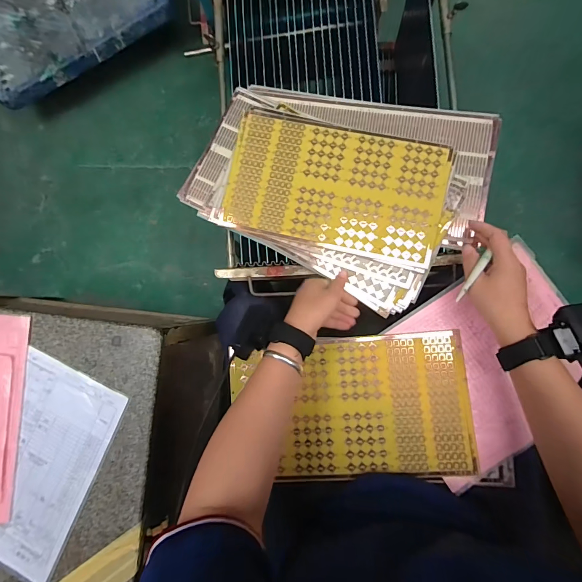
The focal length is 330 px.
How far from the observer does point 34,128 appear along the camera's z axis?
1.08 meters

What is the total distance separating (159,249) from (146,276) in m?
0.10

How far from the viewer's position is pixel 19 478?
0.48 m

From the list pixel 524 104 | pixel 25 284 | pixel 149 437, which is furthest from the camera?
pixel 25 284

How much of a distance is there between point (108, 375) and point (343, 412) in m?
0.34

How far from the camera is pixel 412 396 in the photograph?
17.78 inches

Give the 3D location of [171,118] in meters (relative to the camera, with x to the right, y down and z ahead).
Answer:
(-0.378, -0.546, 1.059)

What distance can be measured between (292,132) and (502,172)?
2.502 ft

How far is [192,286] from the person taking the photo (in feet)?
3.37

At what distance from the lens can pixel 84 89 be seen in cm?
107.4

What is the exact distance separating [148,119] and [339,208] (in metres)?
0.89

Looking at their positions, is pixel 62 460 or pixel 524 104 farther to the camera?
pixel 524 104

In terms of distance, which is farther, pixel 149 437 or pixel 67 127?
pixel 67 127

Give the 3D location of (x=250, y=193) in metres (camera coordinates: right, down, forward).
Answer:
(-0.061, -0.148, 0.510)

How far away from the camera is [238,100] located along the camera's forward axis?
1.715ft

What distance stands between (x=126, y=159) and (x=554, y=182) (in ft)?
4.21

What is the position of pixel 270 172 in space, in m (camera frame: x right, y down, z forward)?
(-0.031, -0.181, 0.511)

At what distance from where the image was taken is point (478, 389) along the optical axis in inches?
17.43

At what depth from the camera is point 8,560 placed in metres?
0.48

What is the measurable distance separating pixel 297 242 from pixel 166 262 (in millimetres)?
637

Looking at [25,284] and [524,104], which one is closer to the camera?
[524,104]

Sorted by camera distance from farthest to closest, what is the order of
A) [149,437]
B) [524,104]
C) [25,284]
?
[25,284]
[524,104]
[149,437]

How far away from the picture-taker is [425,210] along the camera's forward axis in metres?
0.49
